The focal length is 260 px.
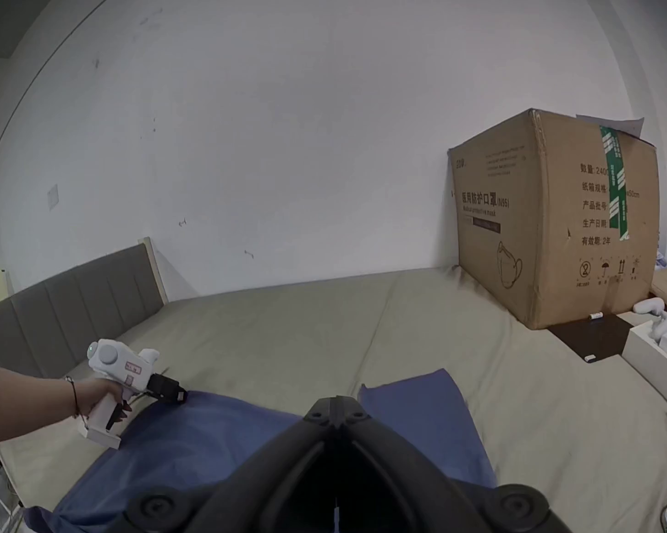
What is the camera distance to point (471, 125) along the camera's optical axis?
0.92m

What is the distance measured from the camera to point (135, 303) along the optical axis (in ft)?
3.35

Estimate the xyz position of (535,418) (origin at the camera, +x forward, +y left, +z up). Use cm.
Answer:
(26.1, -30.1, -21.6)

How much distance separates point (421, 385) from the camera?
39.6 centimetres

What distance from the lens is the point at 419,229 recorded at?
1060 millimetres

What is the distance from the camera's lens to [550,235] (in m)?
0.43

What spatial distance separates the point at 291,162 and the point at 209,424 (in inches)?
38.91

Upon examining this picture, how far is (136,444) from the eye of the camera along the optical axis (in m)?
0.29

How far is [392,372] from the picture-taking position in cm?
45.1

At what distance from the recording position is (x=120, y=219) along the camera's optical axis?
118.7cm

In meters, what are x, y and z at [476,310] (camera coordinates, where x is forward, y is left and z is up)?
(0.626, -0.387, -0.112)

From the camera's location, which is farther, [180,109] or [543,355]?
[180,109]

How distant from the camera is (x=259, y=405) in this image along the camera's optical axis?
406 millimetres

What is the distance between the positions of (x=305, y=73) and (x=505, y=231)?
997mm

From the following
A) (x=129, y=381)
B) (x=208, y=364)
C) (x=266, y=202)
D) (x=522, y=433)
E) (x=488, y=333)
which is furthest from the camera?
(x=266, y=202)

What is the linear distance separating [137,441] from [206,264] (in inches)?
39.14

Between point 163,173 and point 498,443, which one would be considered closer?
point 498,443

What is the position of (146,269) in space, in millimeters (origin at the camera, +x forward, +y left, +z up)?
(1140, 982, 6)

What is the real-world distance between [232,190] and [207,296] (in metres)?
0.53

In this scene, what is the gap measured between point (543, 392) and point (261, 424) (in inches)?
18.53

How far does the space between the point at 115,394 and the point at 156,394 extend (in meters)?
0.09

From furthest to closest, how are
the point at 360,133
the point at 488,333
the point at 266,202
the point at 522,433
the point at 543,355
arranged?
the point at 266,202 > the point at 360,133 > the point at 488,333 > the point at 543,355 > the point at 522,433
